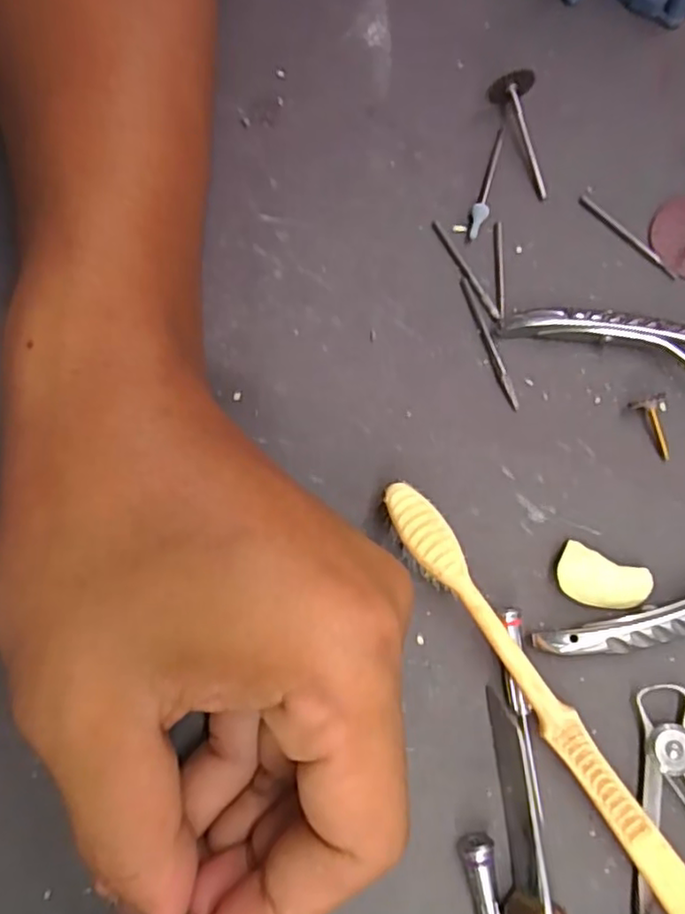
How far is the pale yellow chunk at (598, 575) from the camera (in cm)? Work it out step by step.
Edge pixels: (556, 564), (648, 599)
Actual span ≈ 2.9 cm
Apparent span = √((648 - 556)² + (599 - 564)²) = 98 px
Focal length ≈ 640 px
Depth = focal length × actual span / apparent span = 640 × 2.9 / 98 = 18.9 cm
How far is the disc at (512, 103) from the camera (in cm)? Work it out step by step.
Edge pixels: (525, 68), (539, 201)
Actual span ≈ 4.8 cm
Apparent span = √((539 - 525)² + (201 - 68)²) = 134 px
Depth = focal length × actual span / apparent span = 640 × 4.8 / 134 = 22.9 cm
